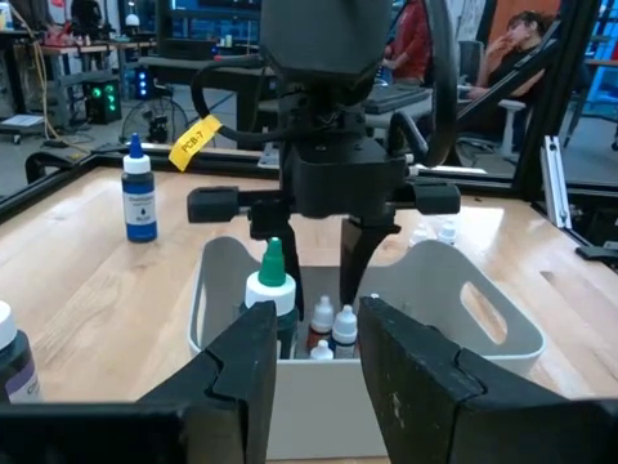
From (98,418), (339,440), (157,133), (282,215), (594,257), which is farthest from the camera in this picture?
(157,133)

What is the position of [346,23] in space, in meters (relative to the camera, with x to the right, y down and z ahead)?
(0.016, -0.092, 0.185)

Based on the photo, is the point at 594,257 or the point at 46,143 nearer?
the point at 594,257

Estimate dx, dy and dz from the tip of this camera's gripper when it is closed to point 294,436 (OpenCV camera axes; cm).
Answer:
(-0.9, 9.1, 11.5)

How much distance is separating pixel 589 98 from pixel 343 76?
479.4 cm

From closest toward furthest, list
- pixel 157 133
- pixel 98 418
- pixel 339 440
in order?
pixel 98 418, pixel 339 440, pixel 157 133

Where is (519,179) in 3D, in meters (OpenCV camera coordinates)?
(0.331, -0.083, 0.687)

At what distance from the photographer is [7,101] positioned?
3.47 m

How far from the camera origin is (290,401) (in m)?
0.21

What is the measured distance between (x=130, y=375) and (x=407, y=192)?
0.22m

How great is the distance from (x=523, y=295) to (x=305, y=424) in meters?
0.29

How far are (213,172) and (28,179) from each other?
28.1 cm

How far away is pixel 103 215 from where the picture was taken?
50.2 cm

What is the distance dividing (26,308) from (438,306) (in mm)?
335

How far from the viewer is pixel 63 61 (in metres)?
3.47

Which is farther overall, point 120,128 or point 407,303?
point 120,128

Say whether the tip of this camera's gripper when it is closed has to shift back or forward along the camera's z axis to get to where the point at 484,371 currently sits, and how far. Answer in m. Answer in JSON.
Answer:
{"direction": "back", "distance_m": 0.042}

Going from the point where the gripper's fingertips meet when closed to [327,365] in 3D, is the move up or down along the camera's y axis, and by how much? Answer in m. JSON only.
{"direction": "down", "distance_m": 0.045}

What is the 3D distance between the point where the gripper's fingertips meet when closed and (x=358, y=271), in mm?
181

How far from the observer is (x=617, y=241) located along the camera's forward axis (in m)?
0.71

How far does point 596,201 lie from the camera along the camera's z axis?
68.7 cm

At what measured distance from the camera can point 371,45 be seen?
189 mm

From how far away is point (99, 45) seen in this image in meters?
3.49

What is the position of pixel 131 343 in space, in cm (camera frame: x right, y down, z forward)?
(-13.4, 8.4, 30.3)

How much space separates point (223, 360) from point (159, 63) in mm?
1217

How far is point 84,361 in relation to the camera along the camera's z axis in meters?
0.28

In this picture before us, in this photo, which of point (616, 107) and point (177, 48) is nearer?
point (177, 48)
